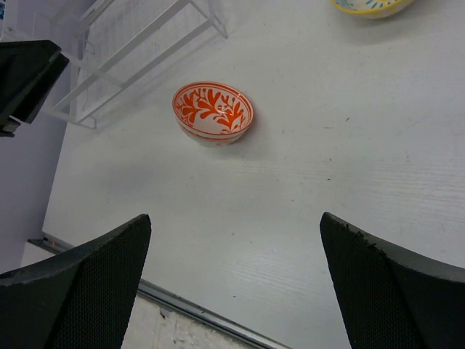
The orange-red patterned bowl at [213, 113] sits 29.0 cm from the gripper's fingertips.
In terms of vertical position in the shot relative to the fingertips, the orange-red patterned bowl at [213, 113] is further up.
